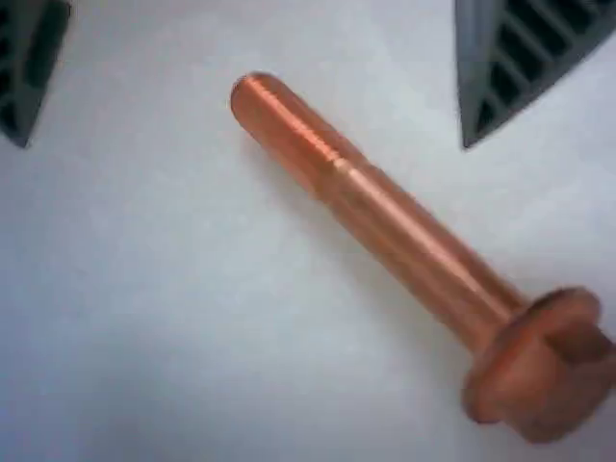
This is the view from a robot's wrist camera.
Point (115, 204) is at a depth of 15 centimetres.
